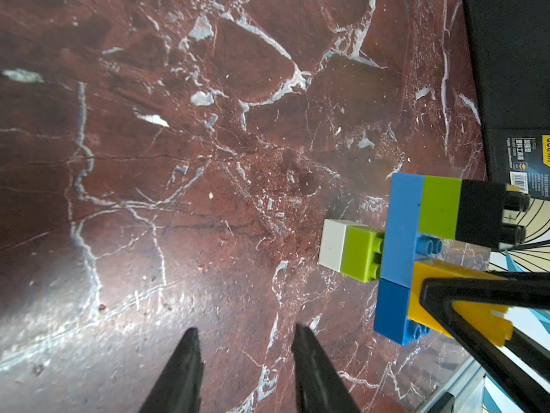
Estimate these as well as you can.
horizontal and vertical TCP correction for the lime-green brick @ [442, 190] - right: 0.114 m and up: 0.000 m
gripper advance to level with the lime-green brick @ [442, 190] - 0.087 m
